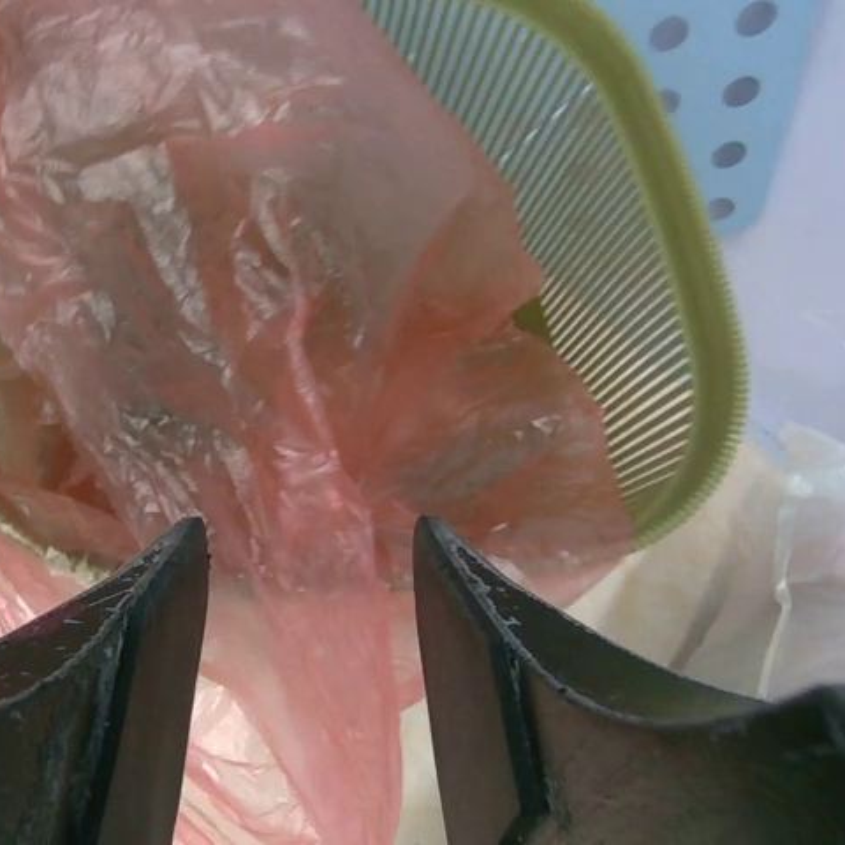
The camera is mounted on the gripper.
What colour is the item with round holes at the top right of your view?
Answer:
Light blue
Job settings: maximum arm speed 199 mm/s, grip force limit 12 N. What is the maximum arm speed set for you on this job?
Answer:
199 mm/s
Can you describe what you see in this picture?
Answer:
Your two dark gripper fingers are on either side of a crumpled, translucent pink plastic bag draped over a green slatted basket, with a light blue perforated item and some clear plastic nearby.
how far forward along the approach axis is the bag at (252, 352) relative to the finger tips
Answer:
~0.053 m
What lateral offset separates the bag at (252, 352) from the gripper's fingertips?
Answer:
left: 0.015 m
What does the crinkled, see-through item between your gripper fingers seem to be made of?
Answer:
Thin plastic film
